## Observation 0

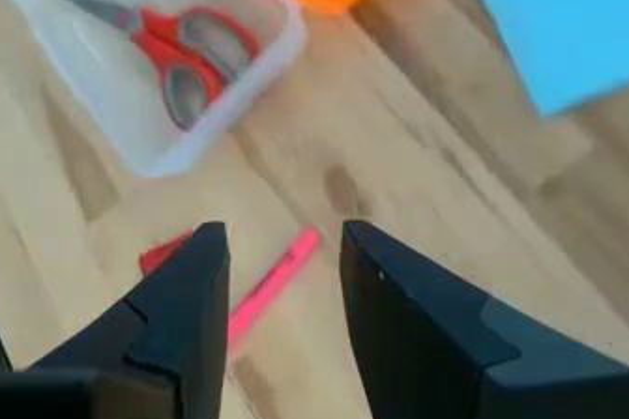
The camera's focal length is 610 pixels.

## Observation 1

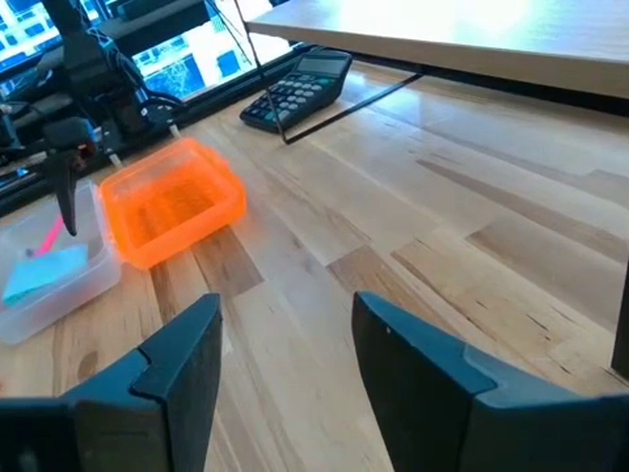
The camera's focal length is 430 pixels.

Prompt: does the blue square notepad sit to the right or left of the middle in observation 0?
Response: Right.

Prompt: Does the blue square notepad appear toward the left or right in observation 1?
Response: Left.

